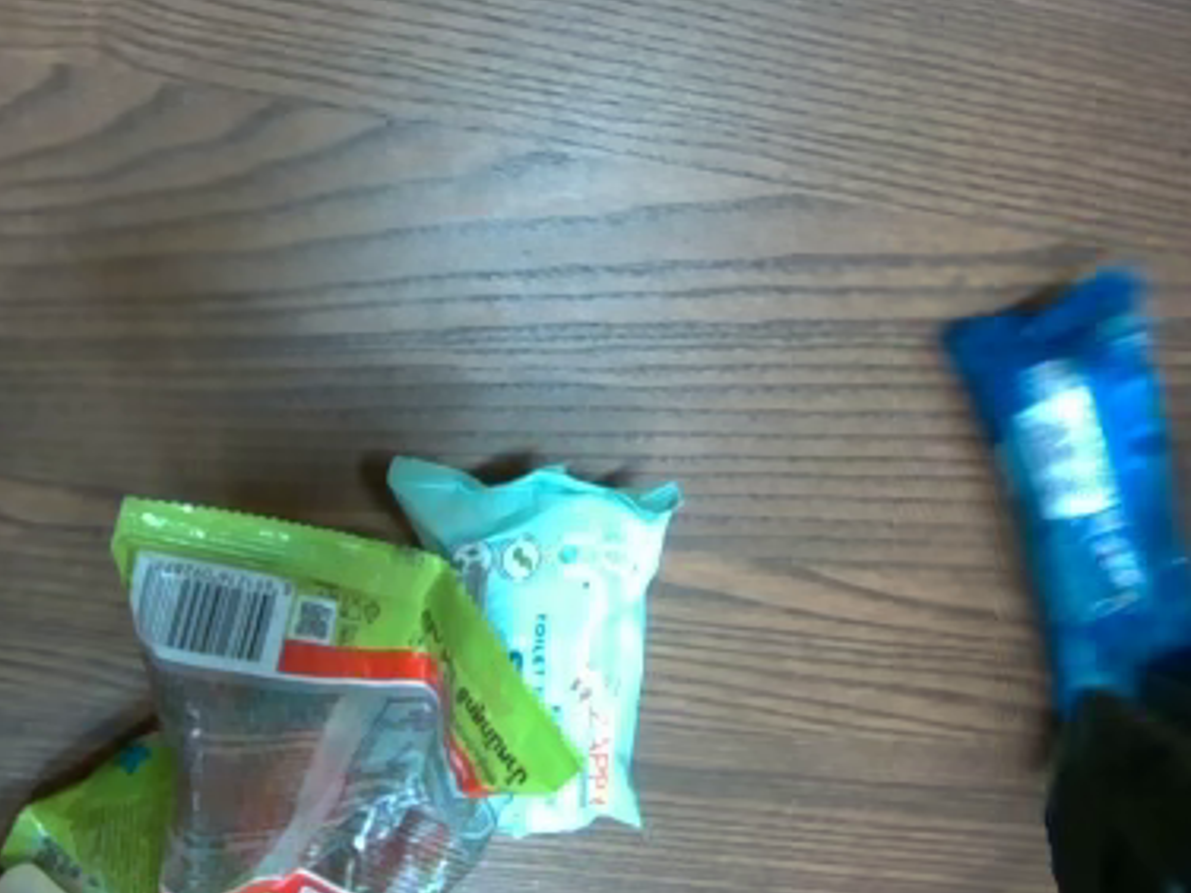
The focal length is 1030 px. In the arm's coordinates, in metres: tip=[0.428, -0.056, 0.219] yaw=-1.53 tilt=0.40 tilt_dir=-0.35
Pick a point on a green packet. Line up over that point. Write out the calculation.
Green packet: at (350, 714)
Spot straight below the gripper: (372, 426)
Offset right in the picture ≈ -0.008 m
Offset up in the picture ≈ -0.065 m
Picture right, in the arm's axes = (cos(yaw), sin(yaw)) = (cos(-1.53), sin(-1.53)) = (0.041, -0.999)
Picture up, in the arm's axes = (-sin(yaw), cos(yaw)) = (0.999, 0.041)
Move = offset right · picture right + offset up · picture up = -0.008 · (0.041, -0.999) + (-0.065) · (0.999, 0.041) = (-0.065, 0.005) m
Target = tip + move = (0.428, -0.056) + (-0.065, 0.005) = (0.363, -0.051) m
Distance to move = √((-0.065)² + 0.005²) = 0.065 m
Lined up already (within 0.02 m)? 0.065 ≥ 0.02, so no
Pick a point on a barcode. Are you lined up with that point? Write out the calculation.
Barcode: at (210, 612)
Spot straight below the gripper: (372, 426)
Offset right in the picture ≈ -0.041 m
Offset up in the picture ≈ -0.034 m
Picture right, in the arm's axes = (cos(yaw), sin(yaw)) = (cos(-1.53), sin(-1.53)) = (0.041, -0.999)
Picture up, in the arm's axes = (-sin(yaw), cos(yaw)) = (0.999, 0.041)
Move = offset right · picture right + offset up · picture up = -0.041 · (0.041, -0.999) + (-0.034) · (0.999, 0.041) = (-0.036, 0.040) m
Target = tip + move = (0.428, -0.056) + (-0.036, 0.040) = (0.392, -0.016) m
Distance to move = √((-0.036)² + 0.040²) = 0.054 m
Lined up (within 0.02 m)? 0.054 ≥ 0.02, so no
